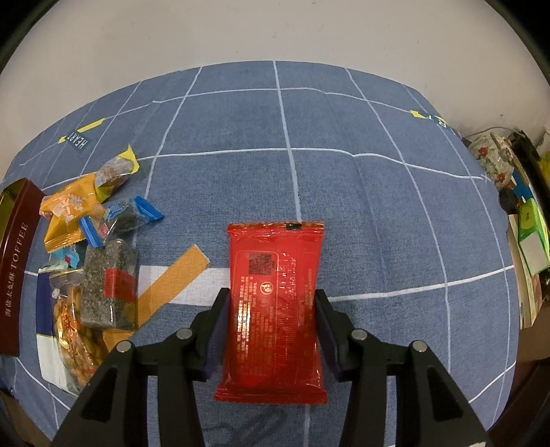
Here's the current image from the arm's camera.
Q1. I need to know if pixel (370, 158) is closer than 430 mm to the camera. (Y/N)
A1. Y.

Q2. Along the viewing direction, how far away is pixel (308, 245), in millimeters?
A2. 126 mm.

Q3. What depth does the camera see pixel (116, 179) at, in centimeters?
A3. Roughly 14.4 cm.

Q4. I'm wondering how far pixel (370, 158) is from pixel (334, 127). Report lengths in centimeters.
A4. Close to 5.2 cm.

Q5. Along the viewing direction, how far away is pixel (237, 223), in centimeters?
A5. It's 14.5 cm away.

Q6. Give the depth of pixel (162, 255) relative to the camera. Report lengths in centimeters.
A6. 13.4 cm or so.

